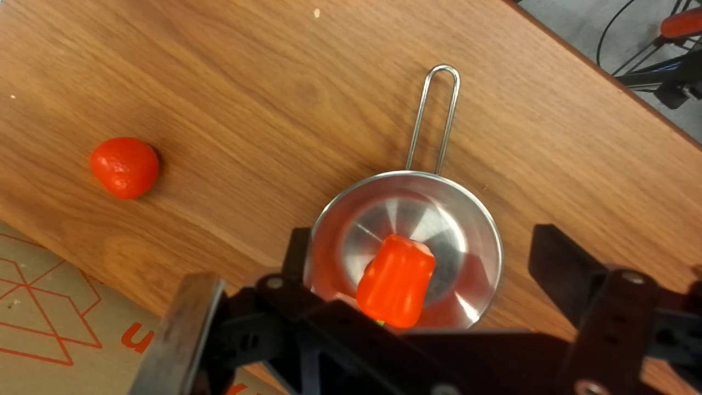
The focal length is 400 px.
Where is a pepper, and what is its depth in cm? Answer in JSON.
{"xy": [396, 282], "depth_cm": 25.4}
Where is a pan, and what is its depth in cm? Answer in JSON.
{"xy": [471, 225], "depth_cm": 28.2}
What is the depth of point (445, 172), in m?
0.29
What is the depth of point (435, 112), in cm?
27.7
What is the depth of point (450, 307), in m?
0.29
